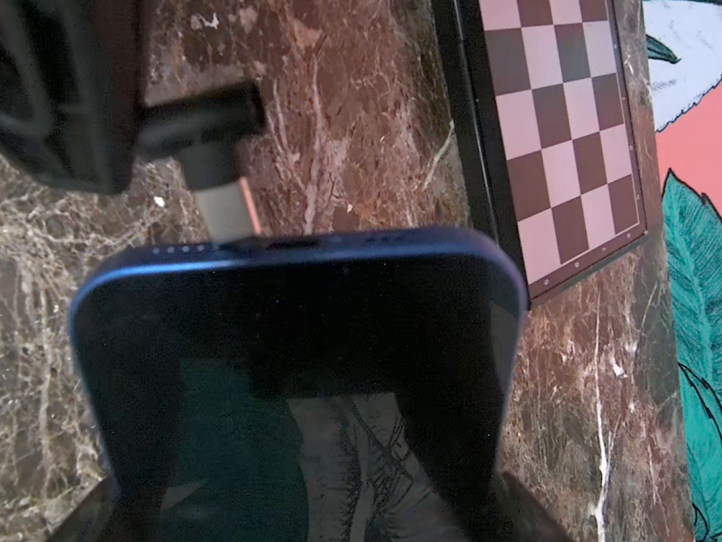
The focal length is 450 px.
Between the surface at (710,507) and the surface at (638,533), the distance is 14.5 cm.
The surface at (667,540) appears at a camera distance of 44.2 cm.
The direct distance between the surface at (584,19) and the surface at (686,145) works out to 21.7 cm.
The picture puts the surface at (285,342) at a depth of 6.8 cm.
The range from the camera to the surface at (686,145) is 44.1 cm.
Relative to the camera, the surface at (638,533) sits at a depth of 40.7 cm.
